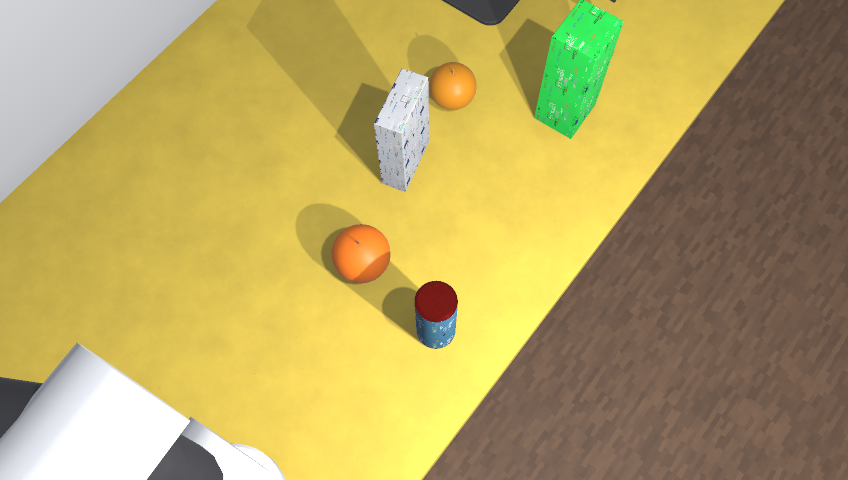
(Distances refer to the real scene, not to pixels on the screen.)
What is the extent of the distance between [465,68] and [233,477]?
66.8 cm

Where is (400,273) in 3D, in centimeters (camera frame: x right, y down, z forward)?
(-3.3, 4.7, 114.9)

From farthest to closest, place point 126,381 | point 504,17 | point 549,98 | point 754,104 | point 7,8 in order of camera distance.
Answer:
1. point 754,104
2. point 504,17
3. point 549,98
4. point 7,8
5. point 126,381

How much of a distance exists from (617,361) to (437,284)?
87.3cm

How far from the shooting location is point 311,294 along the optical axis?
1.14 m

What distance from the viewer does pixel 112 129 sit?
4.075 ft

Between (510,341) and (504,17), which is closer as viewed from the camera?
(510,341)

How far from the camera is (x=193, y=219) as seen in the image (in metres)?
1.18

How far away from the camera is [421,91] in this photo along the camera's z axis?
1.06 metres

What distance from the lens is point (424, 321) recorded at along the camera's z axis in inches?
39.28

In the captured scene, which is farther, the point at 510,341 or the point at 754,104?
the point at 754,104

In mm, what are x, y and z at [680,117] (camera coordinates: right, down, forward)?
(388, -185, 1238)

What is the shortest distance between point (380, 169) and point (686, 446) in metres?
0.95

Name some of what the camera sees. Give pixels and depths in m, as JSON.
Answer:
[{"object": "box", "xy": [576, 67], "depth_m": 1.073}]

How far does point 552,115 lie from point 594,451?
0.80m

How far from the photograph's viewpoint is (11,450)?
0.58 m

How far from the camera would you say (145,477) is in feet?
2.04

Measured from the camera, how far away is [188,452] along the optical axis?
742 mm
